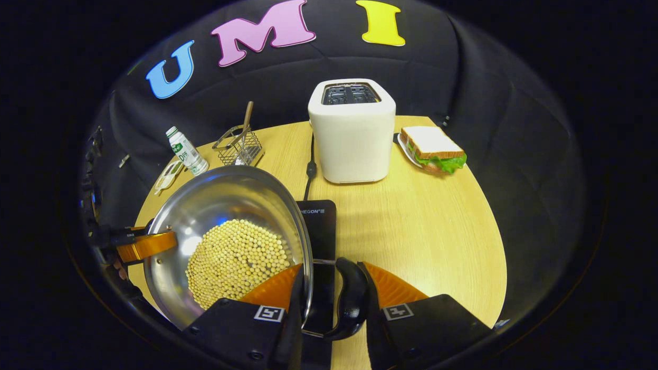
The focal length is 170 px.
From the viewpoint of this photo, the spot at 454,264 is 17.4 cm away.
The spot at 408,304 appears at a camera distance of 5.8 cm.
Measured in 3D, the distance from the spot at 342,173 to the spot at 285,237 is 15.2 cm.
